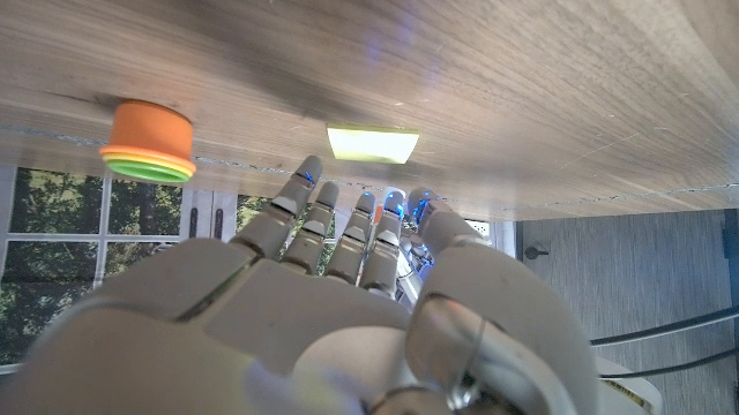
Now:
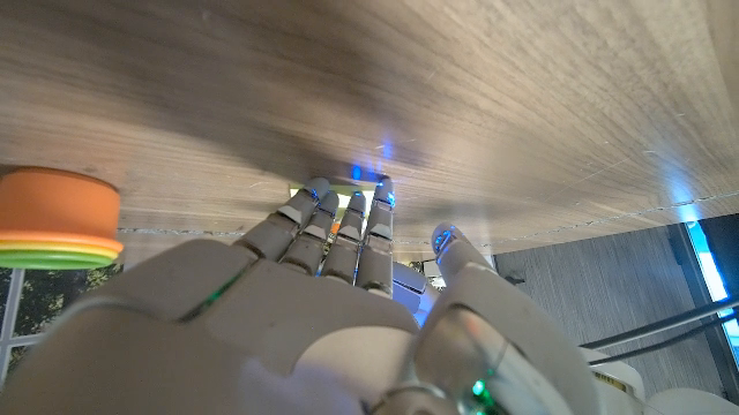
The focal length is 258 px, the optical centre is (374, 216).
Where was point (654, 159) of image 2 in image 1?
[668, 136]
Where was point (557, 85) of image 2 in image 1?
[552, 61]
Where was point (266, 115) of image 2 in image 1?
[307, 72]
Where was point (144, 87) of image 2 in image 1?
[223, 46]
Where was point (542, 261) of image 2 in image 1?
[571, 236]
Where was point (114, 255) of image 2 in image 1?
[190, 173]
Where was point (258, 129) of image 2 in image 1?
[300, 83]
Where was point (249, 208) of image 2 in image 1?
[289, 148]
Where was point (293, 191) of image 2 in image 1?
[325, 137]
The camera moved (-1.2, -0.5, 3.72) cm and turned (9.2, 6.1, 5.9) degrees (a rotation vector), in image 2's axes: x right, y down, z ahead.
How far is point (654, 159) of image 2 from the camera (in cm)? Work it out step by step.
In image 1: (668, 136)
Lens distortion: small
Without the rotation = (668, 136) rotated by (-9.2, -6.1, -5.9) degrees = (596, 161)
Disparity in x = 596 − 654 = -58 px
Pixels from centre = 596 − 374 = 222 px
Depth = (focal length × move right − pixels from centre × move ahead) / disparity = (258 × (-1.2) − 222 × 3.72) / (-58) = (-309.6 − 825.84) / (-58) = -1135.44 / (-58) = 19.6 cm
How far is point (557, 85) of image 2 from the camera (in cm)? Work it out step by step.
In image 1: (552, 61)
Lens distortion: small, but non-square pixels can throw off triangulation
Depth by eye ≈ 11.6 cm
